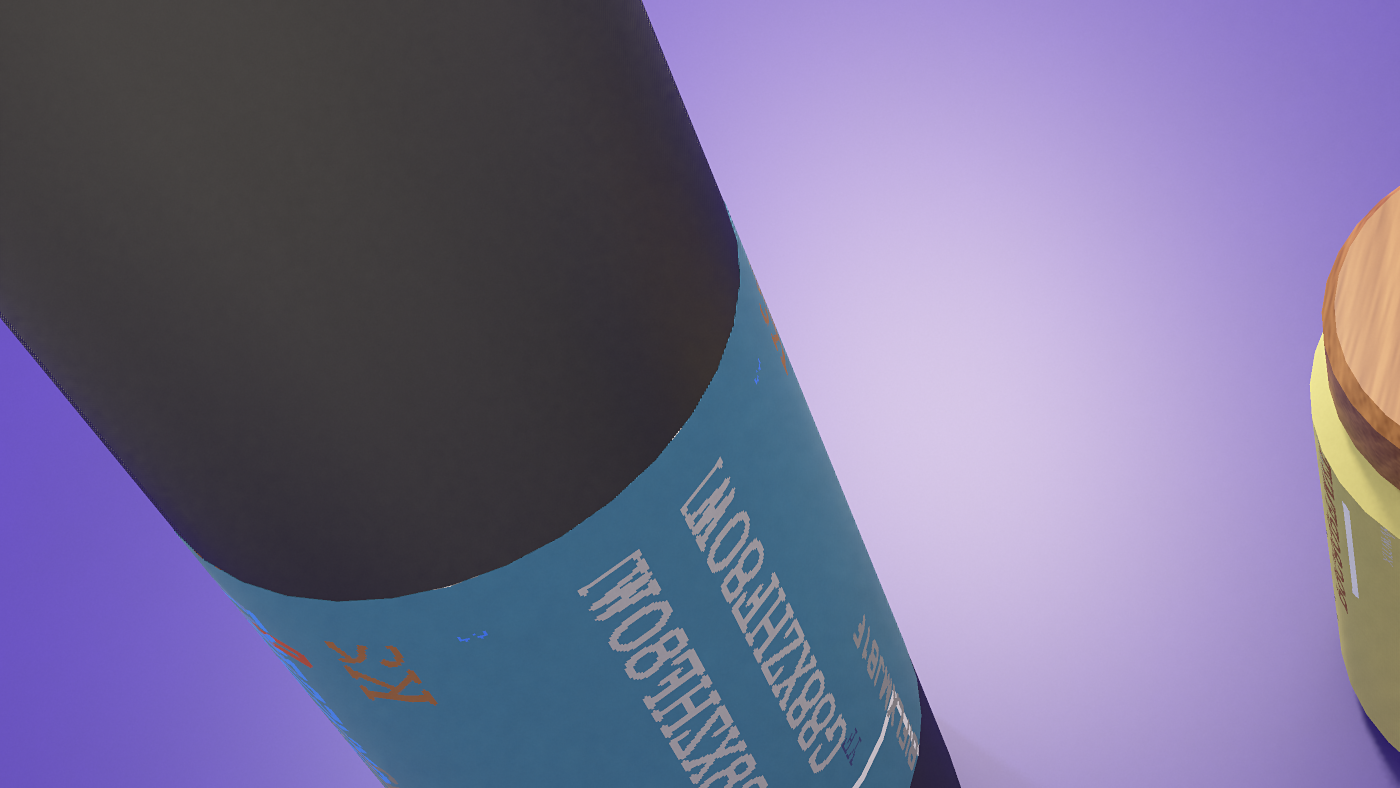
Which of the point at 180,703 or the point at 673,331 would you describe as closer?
the point at 673,331

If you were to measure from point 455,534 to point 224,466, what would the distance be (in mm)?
29

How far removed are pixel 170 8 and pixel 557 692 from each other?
0.12m

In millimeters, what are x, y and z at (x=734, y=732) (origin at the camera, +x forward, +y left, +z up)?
(312, -5, -49)

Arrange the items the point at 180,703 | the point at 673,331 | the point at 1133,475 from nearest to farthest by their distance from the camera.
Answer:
the point at 673,331 → the point at 1133,475 → the point at 180,703

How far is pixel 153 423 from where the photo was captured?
0.25m

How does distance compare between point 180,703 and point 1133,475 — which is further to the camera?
point 180,703

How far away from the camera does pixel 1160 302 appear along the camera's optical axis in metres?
0.47

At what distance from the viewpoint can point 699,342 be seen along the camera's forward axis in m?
0.27

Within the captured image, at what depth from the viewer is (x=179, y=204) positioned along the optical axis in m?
0.22

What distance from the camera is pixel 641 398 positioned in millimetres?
266

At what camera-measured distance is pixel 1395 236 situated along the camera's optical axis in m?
0.33

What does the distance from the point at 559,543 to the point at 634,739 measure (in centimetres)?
4.5

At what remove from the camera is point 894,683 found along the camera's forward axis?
354mm

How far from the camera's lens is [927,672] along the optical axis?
0.42 metres

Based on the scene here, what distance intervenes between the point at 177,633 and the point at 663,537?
23.9cm

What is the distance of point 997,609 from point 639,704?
5.82 inches

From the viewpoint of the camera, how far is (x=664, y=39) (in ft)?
1.87

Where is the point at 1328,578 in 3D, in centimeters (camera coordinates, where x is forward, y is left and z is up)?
(41.2, -12.0, -3.5)

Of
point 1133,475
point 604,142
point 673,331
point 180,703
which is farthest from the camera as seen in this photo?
point 180,703

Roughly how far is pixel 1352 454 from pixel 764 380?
3.92 inches

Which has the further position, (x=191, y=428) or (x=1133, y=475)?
(x=1133, y=475)

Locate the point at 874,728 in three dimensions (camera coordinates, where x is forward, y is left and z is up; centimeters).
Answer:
(34.5, -2.8, -5.4)
